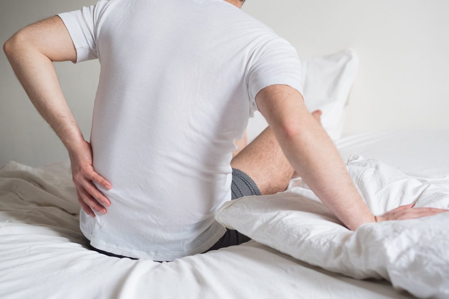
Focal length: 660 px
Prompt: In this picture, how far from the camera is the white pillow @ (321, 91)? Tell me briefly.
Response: The depth of the white pillow @ (321, 91) is 2341 millimeters.

